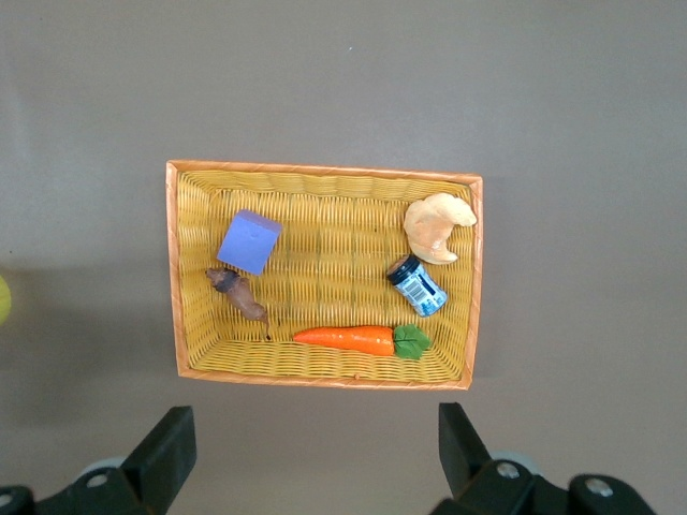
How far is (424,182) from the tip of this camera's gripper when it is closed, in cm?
40.5

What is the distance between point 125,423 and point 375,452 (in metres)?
0.381

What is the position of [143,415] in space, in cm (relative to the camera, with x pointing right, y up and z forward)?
(-30.5, -23.6, 62.0)

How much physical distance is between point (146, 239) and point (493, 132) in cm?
50.6

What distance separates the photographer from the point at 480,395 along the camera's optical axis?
2.033ft

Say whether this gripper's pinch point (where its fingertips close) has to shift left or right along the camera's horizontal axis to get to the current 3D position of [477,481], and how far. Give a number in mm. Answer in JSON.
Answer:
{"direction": "right", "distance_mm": 44}

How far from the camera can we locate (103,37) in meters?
0.548

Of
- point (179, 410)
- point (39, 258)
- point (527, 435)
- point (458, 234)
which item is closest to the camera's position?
point (179, 410)

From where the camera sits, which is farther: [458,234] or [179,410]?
[458,234]

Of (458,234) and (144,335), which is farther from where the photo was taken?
(144,335)

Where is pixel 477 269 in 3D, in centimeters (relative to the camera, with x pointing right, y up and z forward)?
(16.7, -1.4, 53.0)

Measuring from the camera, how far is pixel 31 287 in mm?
594

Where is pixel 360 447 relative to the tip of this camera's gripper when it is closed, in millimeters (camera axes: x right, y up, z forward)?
(32, -227, 464)

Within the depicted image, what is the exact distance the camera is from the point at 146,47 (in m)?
0.550

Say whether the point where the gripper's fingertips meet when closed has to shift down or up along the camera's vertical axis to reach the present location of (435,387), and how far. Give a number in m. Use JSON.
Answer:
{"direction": "down", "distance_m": 0.112}

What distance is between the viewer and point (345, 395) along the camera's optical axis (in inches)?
24.27

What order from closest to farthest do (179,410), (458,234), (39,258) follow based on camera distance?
(179,410), (458,234), (39,258)

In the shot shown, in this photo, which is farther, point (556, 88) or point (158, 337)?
point (158, 337)

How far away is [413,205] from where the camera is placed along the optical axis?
54.1 cm

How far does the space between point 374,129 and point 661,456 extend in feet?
2.168

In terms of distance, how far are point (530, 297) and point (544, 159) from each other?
196 mm

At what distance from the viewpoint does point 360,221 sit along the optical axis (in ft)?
1.896

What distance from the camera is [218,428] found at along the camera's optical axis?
24.52 inches

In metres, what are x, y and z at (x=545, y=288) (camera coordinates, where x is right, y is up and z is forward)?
(0.289, -0.042, 0.598)

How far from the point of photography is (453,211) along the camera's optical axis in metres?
0.513

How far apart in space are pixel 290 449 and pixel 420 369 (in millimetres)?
237

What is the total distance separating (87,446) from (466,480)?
2.304 feet
